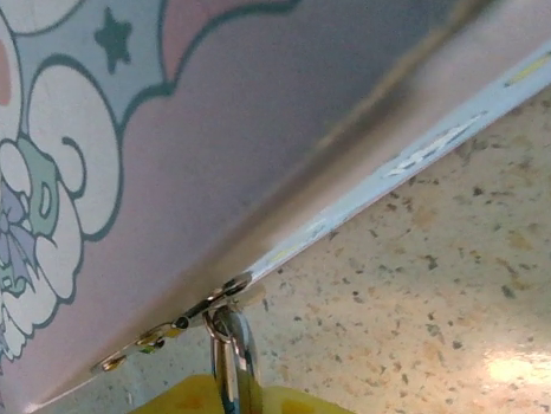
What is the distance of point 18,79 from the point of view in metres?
0.066

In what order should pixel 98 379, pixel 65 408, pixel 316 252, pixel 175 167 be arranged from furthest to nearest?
1. pixel 65 408
2. pixel 98 379
3. pixel 316 252
4. pixel 175 167

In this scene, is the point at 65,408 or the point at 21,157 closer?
the point at 21,157

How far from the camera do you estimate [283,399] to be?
0.080 metres

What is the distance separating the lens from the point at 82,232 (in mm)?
67

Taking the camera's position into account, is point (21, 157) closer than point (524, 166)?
Yes

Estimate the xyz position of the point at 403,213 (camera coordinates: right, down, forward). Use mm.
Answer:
(31, 2, 114)

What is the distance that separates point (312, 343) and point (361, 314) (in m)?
0.023

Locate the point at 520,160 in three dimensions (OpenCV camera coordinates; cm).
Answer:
(4.8, -0.9, 9.6)

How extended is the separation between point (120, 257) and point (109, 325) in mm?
15

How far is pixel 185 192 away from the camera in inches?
2.04

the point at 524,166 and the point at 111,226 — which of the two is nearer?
the point at 111,226

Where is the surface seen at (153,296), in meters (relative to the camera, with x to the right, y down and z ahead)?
(-0.017, 0.012, 0.061)

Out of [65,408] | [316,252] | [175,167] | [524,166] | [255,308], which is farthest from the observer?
[65,408]

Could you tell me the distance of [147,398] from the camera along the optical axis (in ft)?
0.732

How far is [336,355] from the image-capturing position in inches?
5.41

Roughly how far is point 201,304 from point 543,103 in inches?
2.89

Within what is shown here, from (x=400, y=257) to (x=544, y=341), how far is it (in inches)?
1.38

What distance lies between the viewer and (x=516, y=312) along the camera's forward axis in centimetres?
10.3

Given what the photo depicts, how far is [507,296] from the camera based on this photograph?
103 mm

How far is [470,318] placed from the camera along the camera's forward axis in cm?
11.0

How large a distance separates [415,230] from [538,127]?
0.110ft

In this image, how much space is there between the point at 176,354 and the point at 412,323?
0.370 feet
